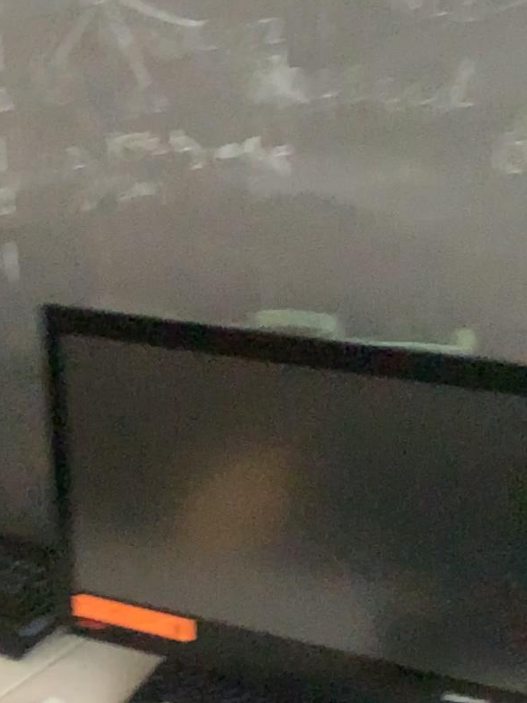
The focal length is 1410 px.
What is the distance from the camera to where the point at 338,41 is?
1.51m

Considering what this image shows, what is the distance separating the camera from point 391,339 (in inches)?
60.5

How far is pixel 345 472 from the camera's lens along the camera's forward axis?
54.8 inches

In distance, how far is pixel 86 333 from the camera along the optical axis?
1553 mm

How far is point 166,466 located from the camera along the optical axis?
1489 mm

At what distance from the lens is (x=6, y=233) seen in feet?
6.01

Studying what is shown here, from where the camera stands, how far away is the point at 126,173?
170cm

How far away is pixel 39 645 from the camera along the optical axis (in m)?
1.71
